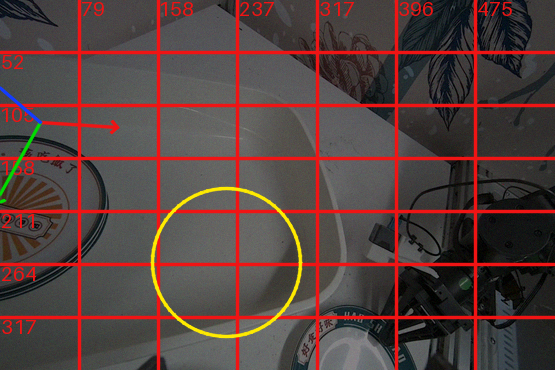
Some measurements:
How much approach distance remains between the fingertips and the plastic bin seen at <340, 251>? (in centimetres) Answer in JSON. {"value_cm": 20.4}
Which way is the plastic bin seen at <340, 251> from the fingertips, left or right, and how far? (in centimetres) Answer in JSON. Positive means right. {"right_cm": 5.8}
